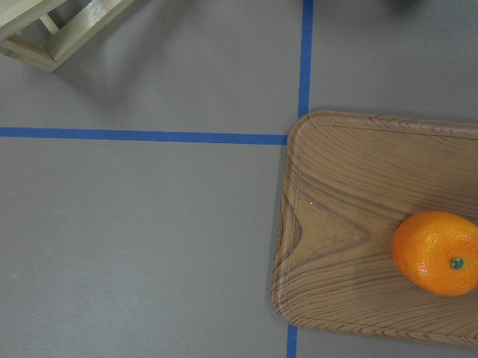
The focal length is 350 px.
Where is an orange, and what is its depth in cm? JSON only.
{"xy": [435, 253], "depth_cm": 28.3}
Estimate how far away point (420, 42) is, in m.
0.325
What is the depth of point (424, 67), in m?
0.327
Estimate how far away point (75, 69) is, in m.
0.351
